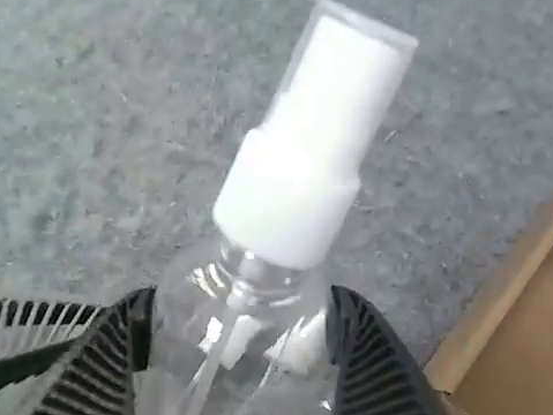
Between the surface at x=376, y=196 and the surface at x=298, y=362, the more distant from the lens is the surface at x=376, y=196.
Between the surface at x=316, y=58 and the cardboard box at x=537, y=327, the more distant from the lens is the cardboard box at x=537, y=327.
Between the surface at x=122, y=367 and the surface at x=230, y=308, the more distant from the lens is the surface at x=230, y=308.
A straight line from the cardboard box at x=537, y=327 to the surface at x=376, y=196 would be 129 mm long.
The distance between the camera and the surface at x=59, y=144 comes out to 330 mm.
